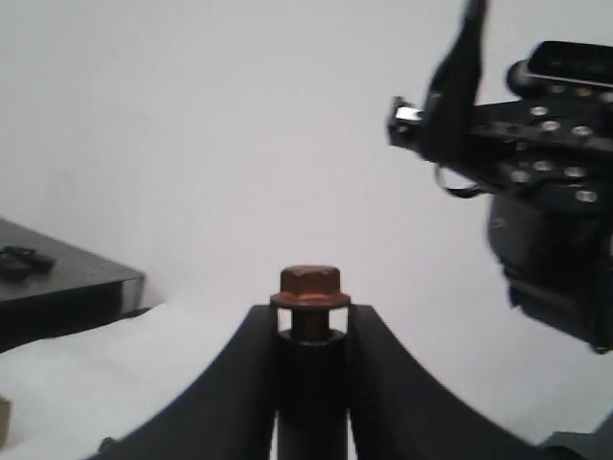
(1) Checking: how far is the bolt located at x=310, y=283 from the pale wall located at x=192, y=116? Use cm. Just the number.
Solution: 57.8
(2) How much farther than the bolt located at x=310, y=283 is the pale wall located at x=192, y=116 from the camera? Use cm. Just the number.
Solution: 53.7
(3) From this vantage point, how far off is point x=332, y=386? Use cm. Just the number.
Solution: 10.3
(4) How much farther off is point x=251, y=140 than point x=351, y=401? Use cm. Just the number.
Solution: 51.6
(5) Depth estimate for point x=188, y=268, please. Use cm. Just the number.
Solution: 64.6
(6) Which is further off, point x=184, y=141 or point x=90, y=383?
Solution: point x=184, y=141
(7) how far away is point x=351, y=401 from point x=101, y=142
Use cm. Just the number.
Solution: 67.2
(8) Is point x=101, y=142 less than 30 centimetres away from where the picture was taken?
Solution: No.
